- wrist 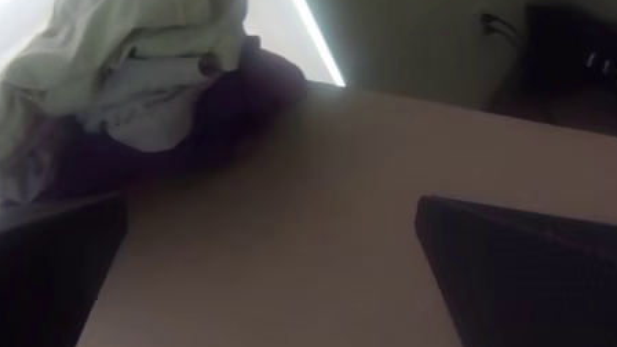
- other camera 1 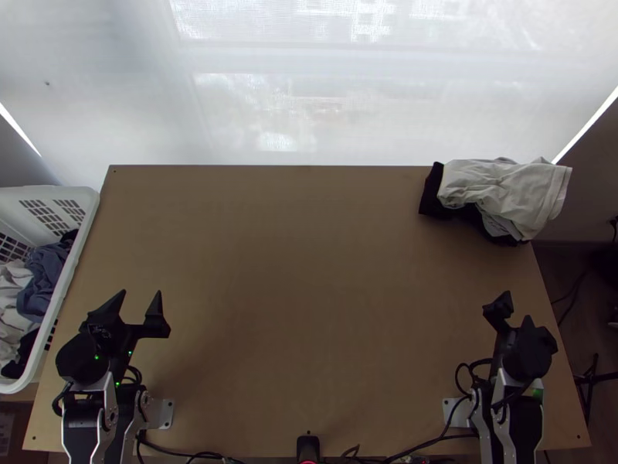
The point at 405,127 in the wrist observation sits 11.5 in from the camera.
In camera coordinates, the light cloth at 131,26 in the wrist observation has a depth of 10.8 in.
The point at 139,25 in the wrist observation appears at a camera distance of 10.8 in.
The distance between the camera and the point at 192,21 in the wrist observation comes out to 11.6 in.
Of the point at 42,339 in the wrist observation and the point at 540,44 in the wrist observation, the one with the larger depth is the point at 540,44 in the wrist observation.
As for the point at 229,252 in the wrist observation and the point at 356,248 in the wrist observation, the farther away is the point at 229,252 in the wrist observation.
